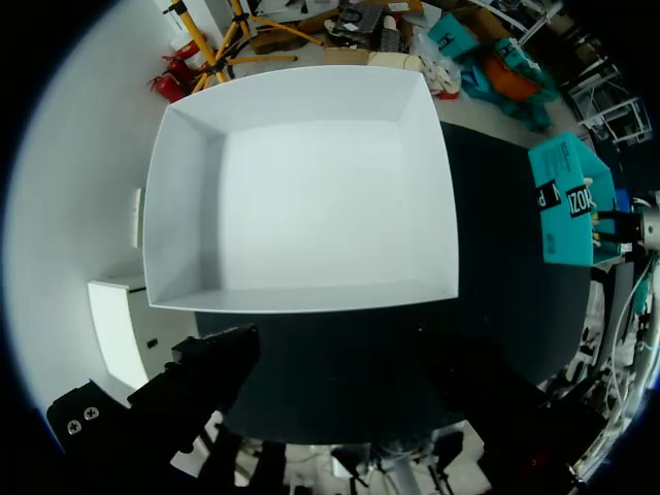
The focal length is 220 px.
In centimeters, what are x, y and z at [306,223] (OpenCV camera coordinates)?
(-4.6, -4.7, 34.1)

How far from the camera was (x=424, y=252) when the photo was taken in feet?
0.957

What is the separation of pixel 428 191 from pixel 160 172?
0.377m

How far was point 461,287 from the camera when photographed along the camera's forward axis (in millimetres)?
348

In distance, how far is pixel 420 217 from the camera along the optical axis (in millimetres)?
297

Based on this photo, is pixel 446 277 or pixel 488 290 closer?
pixel 446 277

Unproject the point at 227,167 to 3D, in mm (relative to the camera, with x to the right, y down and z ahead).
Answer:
(-196, -154, 337)

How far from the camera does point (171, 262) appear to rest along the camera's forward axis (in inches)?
10.28

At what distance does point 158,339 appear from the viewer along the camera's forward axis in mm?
444

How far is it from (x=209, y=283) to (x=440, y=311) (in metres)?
0.416

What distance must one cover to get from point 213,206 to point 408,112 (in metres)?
0.364

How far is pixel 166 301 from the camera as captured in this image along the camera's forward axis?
0.239 meters

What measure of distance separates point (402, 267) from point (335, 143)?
0.236m

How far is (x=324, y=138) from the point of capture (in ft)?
1.109

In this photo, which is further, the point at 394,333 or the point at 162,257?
the point at 394,333

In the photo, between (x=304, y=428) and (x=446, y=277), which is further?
(x=304, y=428)

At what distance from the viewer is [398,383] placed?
0.348 meters

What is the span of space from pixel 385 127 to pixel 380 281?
271mm

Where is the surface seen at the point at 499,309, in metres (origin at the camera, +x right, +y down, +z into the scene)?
(0.341, 0.118, 0.350)

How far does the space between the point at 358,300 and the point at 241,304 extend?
140mm

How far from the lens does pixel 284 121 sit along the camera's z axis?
32.7 cm
